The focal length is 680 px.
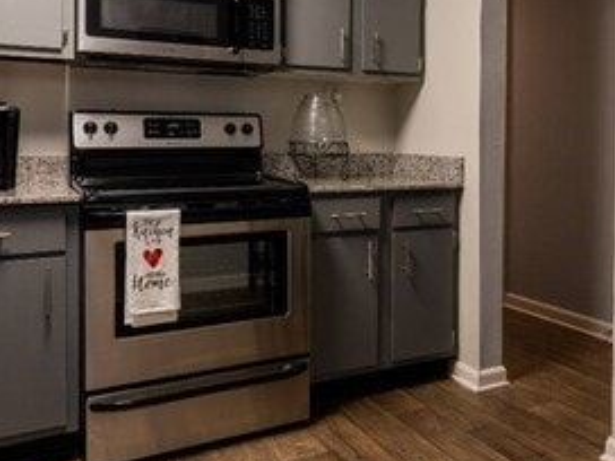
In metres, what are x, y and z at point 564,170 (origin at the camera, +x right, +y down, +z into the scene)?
(1.60, -0.37, 4.03)

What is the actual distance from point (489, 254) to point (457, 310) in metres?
0.32

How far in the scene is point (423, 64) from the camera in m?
3.22

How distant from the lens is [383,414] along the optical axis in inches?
112

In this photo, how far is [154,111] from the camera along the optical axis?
2997 mm

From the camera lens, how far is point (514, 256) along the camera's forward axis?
4.52 metres

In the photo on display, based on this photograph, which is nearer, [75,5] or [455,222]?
[75,5]

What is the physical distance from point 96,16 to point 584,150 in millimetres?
2746

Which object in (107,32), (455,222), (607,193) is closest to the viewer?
(107,32)

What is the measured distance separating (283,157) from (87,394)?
1.35 m

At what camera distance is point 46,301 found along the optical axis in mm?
2451

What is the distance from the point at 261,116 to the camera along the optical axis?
125 inches

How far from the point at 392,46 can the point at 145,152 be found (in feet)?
3.92

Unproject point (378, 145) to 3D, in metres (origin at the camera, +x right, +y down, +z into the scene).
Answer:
(0.38, -0.45, 3.53)

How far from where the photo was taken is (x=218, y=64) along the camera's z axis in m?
2.80

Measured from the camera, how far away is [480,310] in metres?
3.02

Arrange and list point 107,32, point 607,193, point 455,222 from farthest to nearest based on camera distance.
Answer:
point 607,193 → point 455,222 → point 107,32

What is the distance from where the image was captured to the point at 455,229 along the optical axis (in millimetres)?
3095

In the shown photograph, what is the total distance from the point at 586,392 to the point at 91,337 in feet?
6.59

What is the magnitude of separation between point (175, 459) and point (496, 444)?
1125 mm

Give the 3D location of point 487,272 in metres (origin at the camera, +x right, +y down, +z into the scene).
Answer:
(0.81, 0.18, 3.01)

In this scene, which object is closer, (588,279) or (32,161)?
(32,161)
